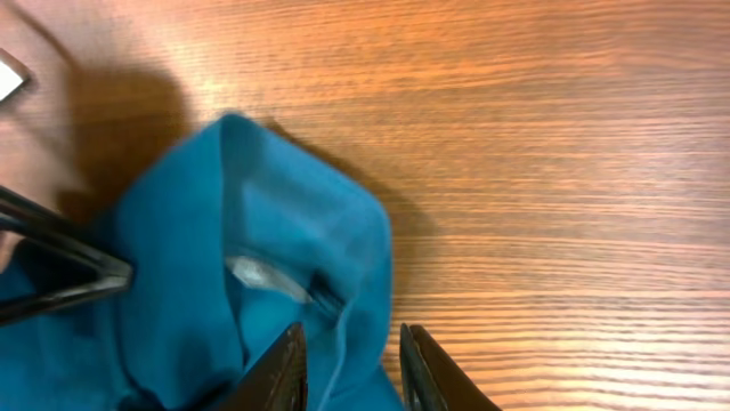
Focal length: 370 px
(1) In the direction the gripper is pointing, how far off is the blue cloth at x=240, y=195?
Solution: 5.0 inches ahead.
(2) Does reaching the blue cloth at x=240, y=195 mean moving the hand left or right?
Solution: The blue cloth at x=240, y=195? left.
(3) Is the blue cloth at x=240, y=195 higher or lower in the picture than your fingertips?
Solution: The blue cloth at x=240, y=195 is higher in the picture.
